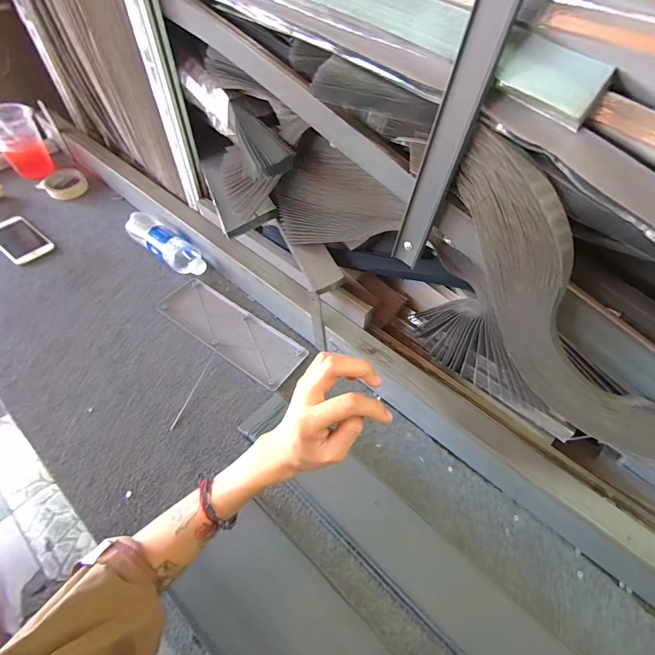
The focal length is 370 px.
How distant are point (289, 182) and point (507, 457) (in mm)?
492

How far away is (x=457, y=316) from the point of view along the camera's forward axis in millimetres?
492

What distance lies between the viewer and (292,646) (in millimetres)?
424

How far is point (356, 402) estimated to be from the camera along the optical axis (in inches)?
10.21

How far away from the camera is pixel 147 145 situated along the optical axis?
763 mm

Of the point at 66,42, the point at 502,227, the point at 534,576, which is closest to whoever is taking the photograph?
the point at 502,227

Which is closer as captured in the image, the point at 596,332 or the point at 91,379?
the point at 596,332

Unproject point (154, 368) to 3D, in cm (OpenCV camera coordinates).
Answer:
(-30.0, 7.1, 64.1)

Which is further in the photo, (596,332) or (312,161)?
(312,161)

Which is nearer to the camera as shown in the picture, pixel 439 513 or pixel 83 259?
pixel 439 513

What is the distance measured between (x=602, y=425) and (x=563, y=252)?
0.176 m

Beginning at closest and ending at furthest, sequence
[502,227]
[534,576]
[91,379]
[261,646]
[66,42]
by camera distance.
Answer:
[502,227], [261,646], [534,576], [91,379], [66,42]

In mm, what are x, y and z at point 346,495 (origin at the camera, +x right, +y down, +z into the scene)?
(27, 232, 510)

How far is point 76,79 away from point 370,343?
0.847 meters

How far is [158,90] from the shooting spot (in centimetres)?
60.1

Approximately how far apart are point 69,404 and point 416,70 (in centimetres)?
67.1

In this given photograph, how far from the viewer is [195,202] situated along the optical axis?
76.0cm

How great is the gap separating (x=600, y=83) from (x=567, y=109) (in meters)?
0.022

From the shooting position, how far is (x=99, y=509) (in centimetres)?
50.5

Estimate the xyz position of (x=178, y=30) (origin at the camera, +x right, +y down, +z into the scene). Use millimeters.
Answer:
(-214, -429, 532)

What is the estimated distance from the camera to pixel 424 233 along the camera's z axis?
0.406 meters

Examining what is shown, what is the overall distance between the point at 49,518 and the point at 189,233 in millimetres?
1500

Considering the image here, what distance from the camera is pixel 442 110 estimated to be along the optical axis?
1.065ft
